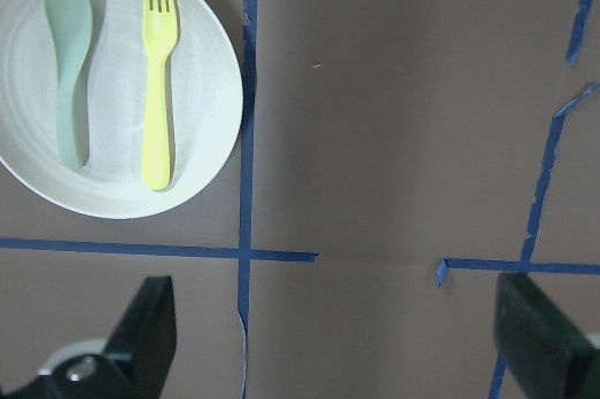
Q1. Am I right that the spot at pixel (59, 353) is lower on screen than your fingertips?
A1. yes

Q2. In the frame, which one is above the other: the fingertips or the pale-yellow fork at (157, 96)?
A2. the pale-yellow fork at (157, 96)

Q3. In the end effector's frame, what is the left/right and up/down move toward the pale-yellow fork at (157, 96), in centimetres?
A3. left 12.0; up 3.3

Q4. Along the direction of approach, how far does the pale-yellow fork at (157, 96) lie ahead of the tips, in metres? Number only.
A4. 0.252

